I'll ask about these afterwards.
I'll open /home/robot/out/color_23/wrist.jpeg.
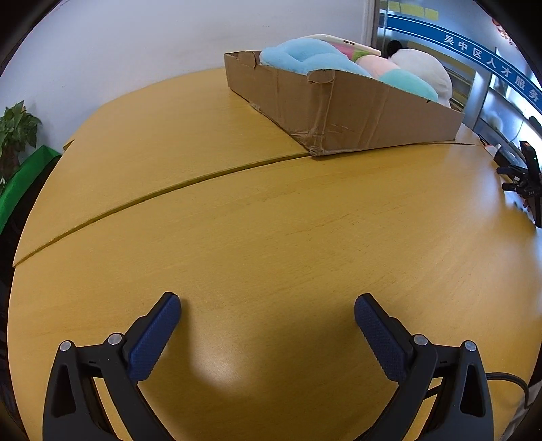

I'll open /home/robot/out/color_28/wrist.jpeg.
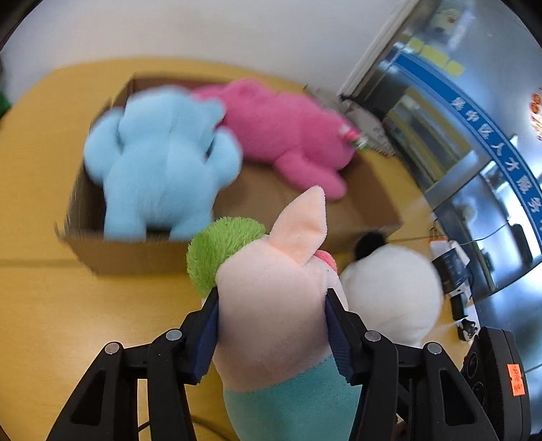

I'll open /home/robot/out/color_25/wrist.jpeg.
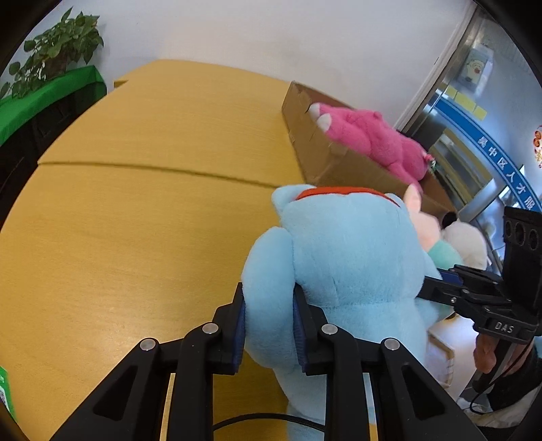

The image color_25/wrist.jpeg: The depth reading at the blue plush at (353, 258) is 10.3 cm.
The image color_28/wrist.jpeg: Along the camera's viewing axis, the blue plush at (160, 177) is 17.3 cm out.
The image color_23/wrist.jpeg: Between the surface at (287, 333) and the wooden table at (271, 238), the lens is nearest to the surface at (287, 333).
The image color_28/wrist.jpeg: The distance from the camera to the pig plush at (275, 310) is 9.8 cm.
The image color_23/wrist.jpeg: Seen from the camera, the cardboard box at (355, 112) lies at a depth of 15.6 cm.
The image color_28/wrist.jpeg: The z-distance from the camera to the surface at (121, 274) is 17.4 cm.
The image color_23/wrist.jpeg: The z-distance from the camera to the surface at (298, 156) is 20.4 cm.
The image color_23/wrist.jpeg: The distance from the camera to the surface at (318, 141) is 17.7 cm.
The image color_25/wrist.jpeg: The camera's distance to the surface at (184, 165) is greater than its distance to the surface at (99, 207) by 7.2 cm.
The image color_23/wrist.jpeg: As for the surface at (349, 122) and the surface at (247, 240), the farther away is the surface at (349, 122).
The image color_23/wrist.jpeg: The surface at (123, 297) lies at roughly 11.5 cm from the camera.
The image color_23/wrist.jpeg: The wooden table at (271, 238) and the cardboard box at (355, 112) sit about 14.0 cm from each other.
